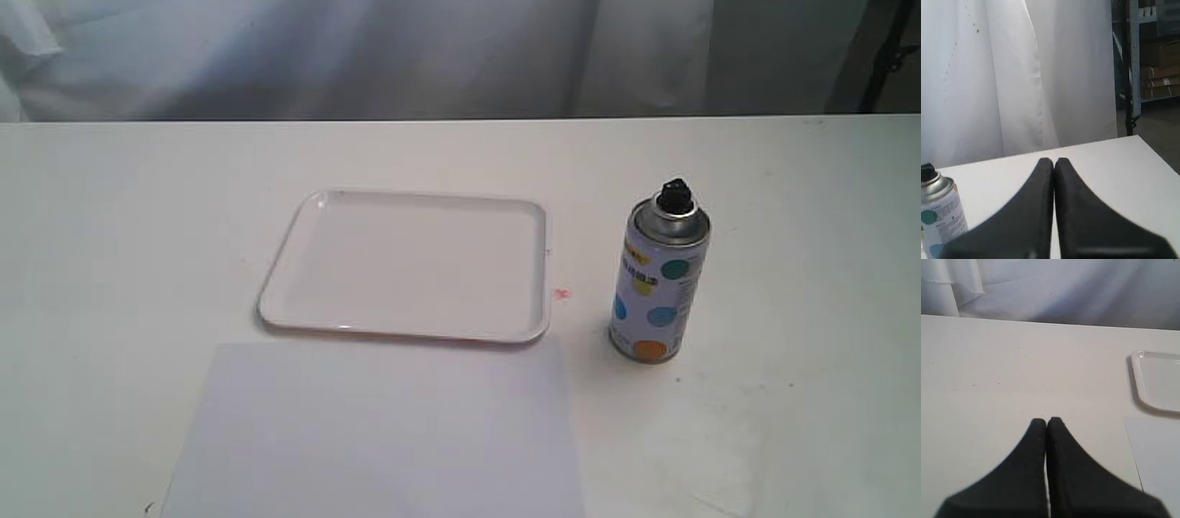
### You're looking through the wrist camera. How would you move to aim straight at the paper at pixel 1177,464?
[A] 0.161 metres left, 0.145 metres down
[B] 0.161 metres right, 0.145 metres up
[C] 0.161 metres left, 0.145 metres up
[D] 0.161 metres right, 0.145 metres down
[D]

### How much does the wrist need to advance for the fingertips to be even with the paper at pixel 1177,464?
[A] 0.038 metres
[B] 0.018 metres
[C] 0.170 metres
[D] 0.081 metres
[C]

### To grab the tray at pixel 1137,380, do I steer left or right?
[A] right
[B] left
[A]

### how far forward along the gripper's axis is the tray at pixel 1137,380 relative to the finger tips
[A] 0.720 metres
[B] 1.515 metres
[C] 0.162 metres
[D] 0.342 metres
[D]

